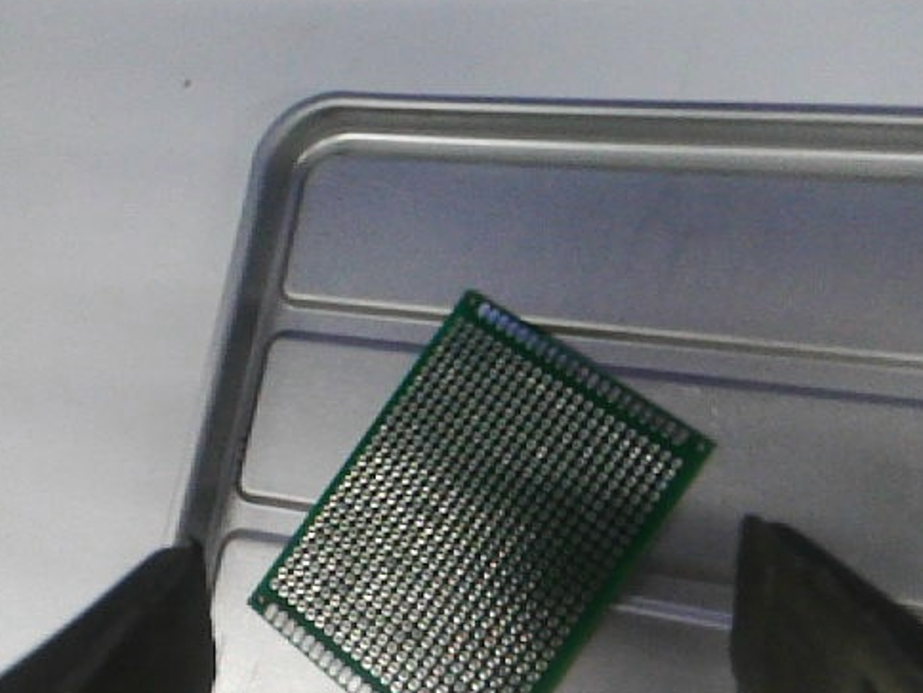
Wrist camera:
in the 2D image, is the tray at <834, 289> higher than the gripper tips Yes.
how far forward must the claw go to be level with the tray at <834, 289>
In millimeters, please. 81 millimeters or so.
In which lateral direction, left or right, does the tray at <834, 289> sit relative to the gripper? Looks like right.
